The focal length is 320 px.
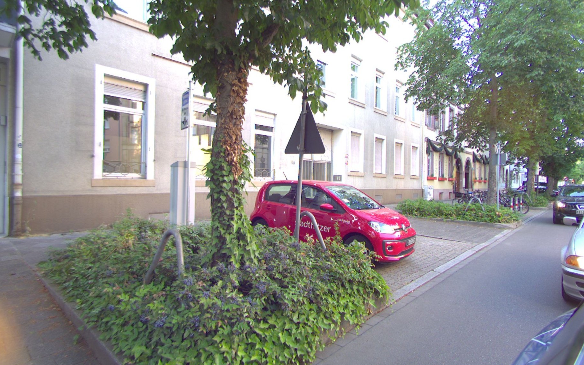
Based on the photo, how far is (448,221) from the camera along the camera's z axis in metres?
11.8

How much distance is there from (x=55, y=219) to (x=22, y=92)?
2620mm

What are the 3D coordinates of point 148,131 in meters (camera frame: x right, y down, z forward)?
(-3.84, -1.32, 8.45)

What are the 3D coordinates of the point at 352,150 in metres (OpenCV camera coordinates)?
(3.02, -1.56, 16.02)

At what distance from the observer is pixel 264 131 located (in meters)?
11.7

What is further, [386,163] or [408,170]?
[408,170]

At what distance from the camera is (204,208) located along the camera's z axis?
964 cm

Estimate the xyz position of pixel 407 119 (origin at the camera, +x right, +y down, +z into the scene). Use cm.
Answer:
(732, -386, 2039)

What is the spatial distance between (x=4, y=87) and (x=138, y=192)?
3432 mm

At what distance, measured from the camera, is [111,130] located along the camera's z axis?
1781 cm

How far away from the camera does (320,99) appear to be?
324 centimetres

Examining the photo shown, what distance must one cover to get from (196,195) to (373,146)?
1083 centimetres

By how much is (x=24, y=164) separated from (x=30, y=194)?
61cm

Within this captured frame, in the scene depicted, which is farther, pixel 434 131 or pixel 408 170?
pixel 434 131

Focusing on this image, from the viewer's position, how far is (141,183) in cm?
831

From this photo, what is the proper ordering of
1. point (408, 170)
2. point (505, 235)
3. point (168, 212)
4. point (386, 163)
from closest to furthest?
point (168, 212) → point (505, 235) → point (386, 163) → point (408, 170)

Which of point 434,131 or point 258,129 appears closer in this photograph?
point 258,129

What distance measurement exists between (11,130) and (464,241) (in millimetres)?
10565

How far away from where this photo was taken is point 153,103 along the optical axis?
8503 millimetres

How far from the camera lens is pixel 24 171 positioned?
654 cm

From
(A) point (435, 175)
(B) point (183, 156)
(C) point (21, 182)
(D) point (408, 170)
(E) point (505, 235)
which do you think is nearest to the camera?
(C) point (21, 182)

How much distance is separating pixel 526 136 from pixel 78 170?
25527 mm

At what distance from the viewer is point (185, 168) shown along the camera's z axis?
1379 inches
